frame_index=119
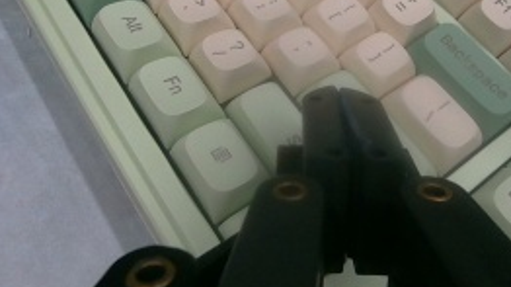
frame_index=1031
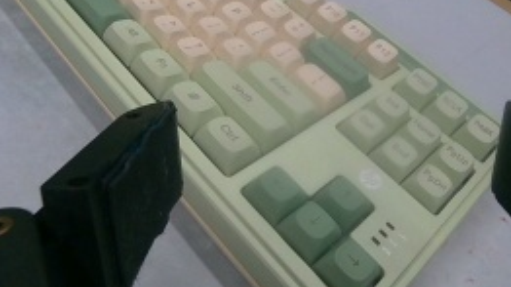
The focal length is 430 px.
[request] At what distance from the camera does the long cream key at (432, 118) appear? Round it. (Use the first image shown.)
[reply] 12 centimeters
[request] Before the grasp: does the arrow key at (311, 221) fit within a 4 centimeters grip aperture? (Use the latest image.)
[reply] yep
